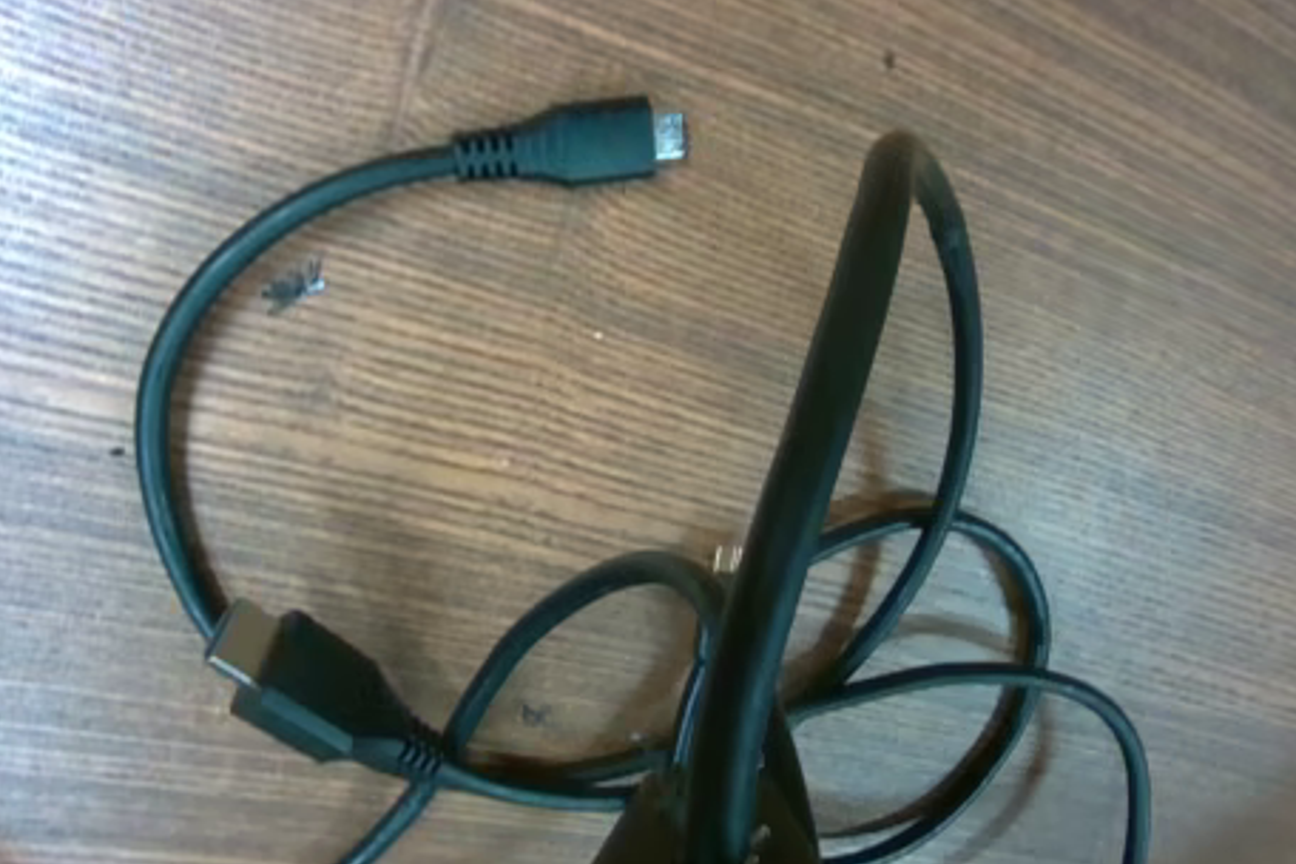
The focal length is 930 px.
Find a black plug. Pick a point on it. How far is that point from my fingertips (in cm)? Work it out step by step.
Where the fingertips would meet: pixel (708, 817), depth ≈ 9.5 cm
Black plug: pixel (314, 692), depth ≈ 17.9 cm
Forward = object depth - fingertip depth = 17.9 - 9.5 = 8.4 cm
Right of the fingertips ≈ -7.8 cm
Down from the fingertips ≈ 0.5 cm
Straight-line distance = √(forward² + right² + down²) = √(8.4² + (-7.8)² + 0.5²) = 11.5 cm
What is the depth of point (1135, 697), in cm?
26.4
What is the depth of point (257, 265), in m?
0.17
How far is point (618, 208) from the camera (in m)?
0.19
